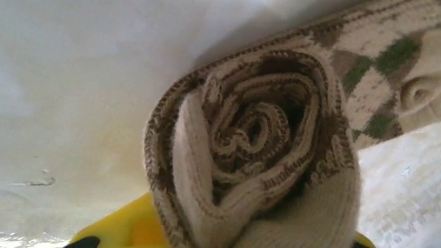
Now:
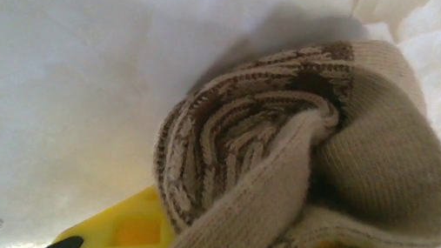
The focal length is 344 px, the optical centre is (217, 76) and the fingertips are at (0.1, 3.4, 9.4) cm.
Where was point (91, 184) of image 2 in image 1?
[130, 155]
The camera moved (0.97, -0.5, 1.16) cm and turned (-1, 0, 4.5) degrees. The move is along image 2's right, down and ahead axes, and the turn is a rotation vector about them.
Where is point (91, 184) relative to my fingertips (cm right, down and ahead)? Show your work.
In image 1: (130, 155)
Lens distortion: small
Without the rotation = (130, 155) rotated by (1, 0, -4.5) degrees = (137, 155)
Shift in x = 137 - 91 = 46 px
Pixels from centre = 137 - 217 = -80 px
Depth = (focal length · move right - pixels from centre · move ahead) / shift = (344 · 0.97 - (-80) · 1.16) / 46 = (333.68 - (-92.8)) / 46 = 426.48 / 46 = 9.3 cm
Right of the camera = (x - centre x) · depth / focal length = (91 - 217) · 9.3 / 344 = -3.4 cm
Down from the camera = (y - centre y) · depth / focal length = (184 - 76) · 9.3 / 344 = 2.9 cm
From the fingertips = (right, down, depth) - fingertips = (-3.4, 2.9, 9.3) - (0.1, 3.4, 9.4) = (-3.5, -0.5, -0.1) cm
Would closing now pinch that exact spot? maybe
